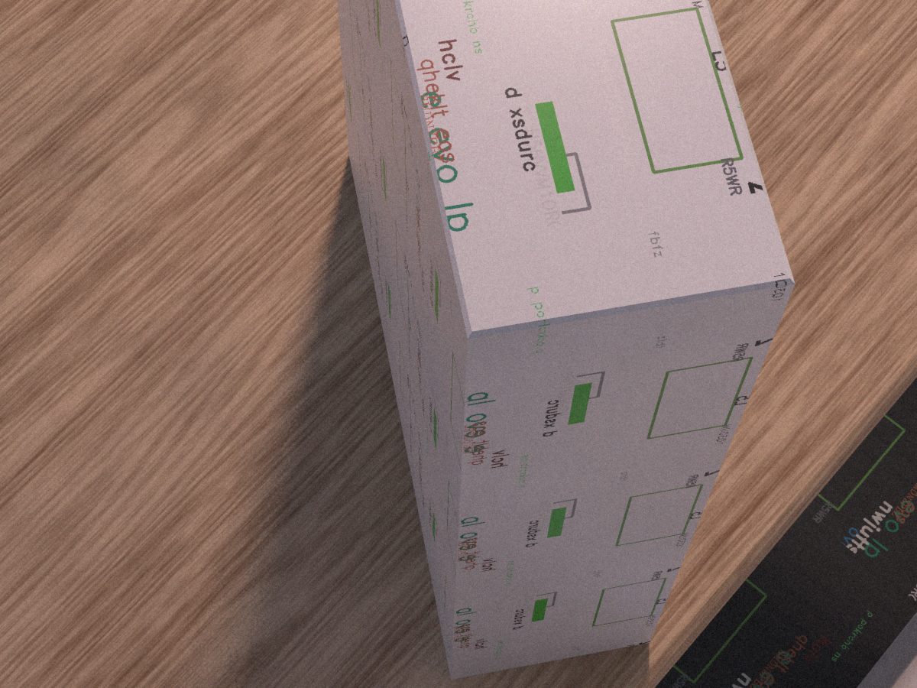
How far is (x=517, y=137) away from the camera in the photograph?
0.983ft

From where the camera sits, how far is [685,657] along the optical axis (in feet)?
4.46

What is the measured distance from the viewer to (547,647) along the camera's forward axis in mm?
462

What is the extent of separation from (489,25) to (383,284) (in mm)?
176

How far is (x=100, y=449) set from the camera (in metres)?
0.50

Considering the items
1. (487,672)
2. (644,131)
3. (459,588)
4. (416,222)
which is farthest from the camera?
(487,672)

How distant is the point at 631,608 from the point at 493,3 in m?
0.18

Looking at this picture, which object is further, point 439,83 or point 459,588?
point 459,588

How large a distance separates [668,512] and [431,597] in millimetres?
118

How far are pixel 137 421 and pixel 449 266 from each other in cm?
23.0

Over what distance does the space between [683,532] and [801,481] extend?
112 mm

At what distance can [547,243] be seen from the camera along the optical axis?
0.29 metres

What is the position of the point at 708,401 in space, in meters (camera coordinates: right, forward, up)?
(0.046, 0.329, -0.011)

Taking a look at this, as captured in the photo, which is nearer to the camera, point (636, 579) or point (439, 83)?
point (439, 83)

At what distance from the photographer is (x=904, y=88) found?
55.5cm

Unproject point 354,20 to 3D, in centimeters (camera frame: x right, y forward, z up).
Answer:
(-2.4, 41.8, 7.5)

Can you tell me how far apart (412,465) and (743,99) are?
6.35 inches

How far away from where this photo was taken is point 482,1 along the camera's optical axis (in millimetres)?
311

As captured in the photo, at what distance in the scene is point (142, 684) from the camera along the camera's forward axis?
472mm

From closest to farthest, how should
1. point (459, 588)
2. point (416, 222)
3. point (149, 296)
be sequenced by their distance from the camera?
point (416, 222)
point (459, 588)
point (149, 296)

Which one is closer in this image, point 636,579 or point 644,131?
point 644,131

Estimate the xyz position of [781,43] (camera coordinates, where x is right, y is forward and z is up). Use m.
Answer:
(0.100, 0.561, 0.093)

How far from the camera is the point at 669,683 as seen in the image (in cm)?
135.2
